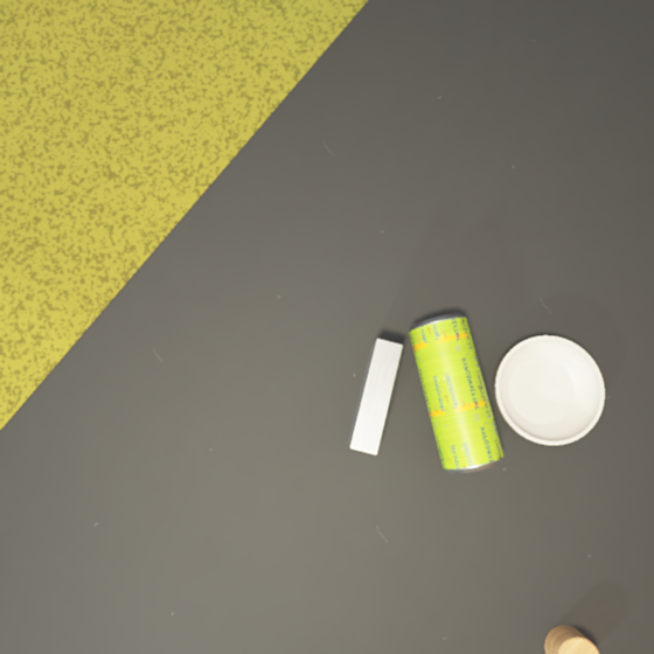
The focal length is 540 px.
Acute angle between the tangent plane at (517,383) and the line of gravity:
90°
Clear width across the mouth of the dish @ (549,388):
9.2 cm
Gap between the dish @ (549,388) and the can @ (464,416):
1.1 cm
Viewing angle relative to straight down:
9°
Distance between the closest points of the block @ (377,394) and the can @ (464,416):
1.5 cm
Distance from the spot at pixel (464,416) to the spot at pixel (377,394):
7.6 cm
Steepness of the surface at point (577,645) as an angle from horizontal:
2°
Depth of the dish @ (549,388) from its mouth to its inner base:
2.0 cm
